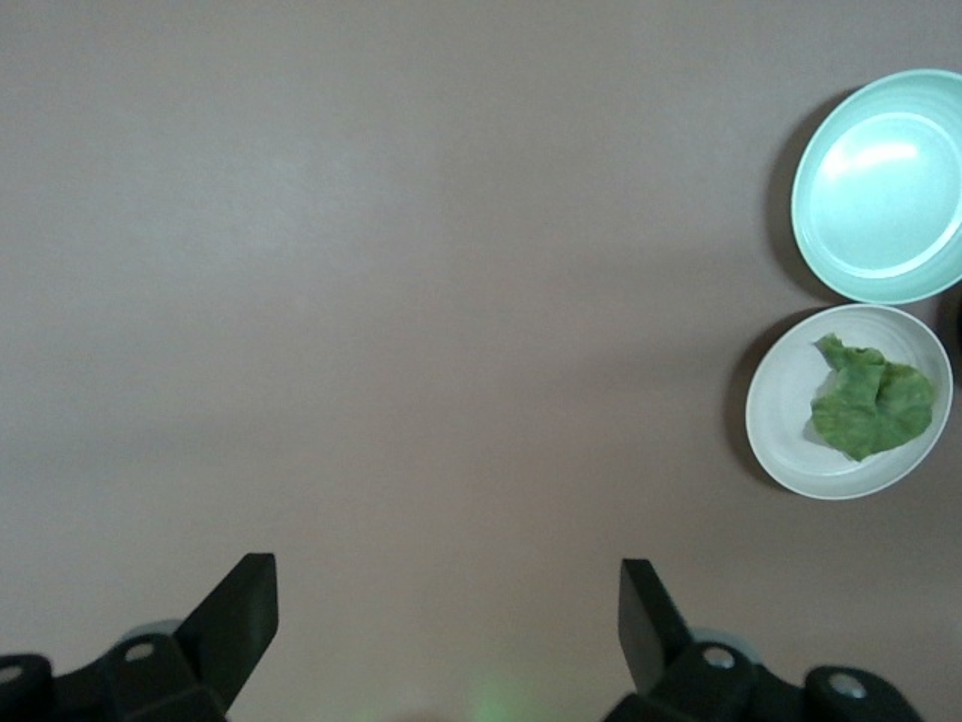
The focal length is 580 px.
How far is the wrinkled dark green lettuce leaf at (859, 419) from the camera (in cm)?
56.9
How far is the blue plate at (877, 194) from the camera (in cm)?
49.9
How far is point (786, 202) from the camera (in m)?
0.536
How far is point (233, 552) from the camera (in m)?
0.624
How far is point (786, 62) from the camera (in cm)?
50.7
